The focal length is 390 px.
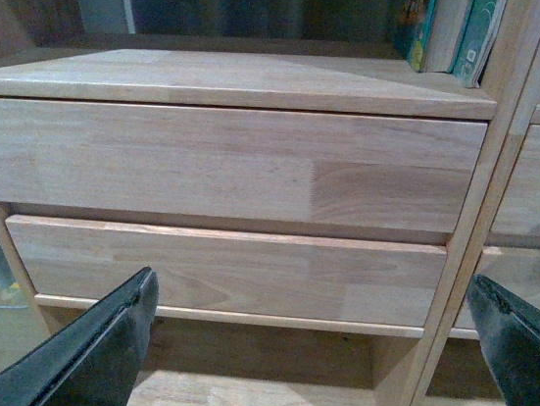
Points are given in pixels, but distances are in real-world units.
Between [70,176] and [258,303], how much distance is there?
0.287m

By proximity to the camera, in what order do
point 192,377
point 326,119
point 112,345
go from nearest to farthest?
point 112,345 → point 326,119 → point 192,377

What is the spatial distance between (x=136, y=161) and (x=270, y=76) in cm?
17.6

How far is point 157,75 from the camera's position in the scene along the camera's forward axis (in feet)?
1.415

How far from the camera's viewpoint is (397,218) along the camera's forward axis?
442 mm

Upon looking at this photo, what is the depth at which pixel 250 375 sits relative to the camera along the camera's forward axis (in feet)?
2.873

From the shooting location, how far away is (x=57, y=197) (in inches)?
18.93

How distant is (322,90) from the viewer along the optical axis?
38.5 cm

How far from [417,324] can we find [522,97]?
0.316 metres

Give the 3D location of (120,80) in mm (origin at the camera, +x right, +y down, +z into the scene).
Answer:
(-156, -127, 409)

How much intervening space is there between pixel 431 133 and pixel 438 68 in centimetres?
11.9

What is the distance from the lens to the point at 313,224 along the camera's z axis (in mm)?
467

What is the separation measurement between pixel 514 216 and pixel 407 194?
0.123 metres

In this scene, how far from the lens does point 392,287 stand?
0.497 metres

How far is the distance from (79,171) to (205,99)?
0.592ft

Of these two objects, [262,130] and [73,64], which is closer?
[262,130]

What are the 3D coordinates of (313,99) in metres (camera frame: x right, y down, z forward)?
(0.042, -0.101, 0.381)

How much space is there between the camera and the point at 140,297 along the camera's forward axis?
0.089 meters

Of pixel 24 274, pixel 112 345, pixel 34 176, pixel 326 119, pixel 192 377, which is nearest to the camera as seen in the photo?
pixel 112 345

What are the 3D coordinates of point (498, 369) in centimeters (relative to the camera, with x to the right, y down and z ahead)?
(5.3, 3.9, 8.9)

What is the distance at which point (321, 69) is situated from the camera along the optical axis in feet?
1.528

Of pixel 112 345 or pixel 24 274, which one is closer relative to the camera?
pixel 112 345
